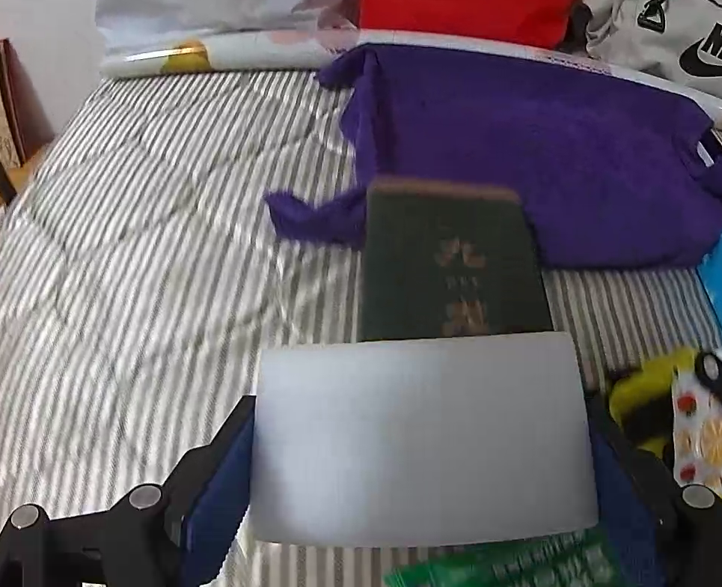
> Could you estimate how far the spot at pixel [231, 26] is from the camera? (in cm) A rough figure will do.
36 centimeters
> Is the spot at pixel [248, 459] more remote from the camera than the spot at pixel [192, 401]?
no
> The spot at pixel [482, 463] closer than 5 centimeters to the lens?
no
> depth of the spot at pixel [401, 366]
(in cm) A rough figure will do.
11 centimeters
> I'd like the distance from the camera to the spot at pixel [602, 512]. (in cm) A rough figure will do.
8 centimeters
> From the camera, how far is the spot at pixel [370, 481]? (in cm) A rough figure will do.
10 centimeters
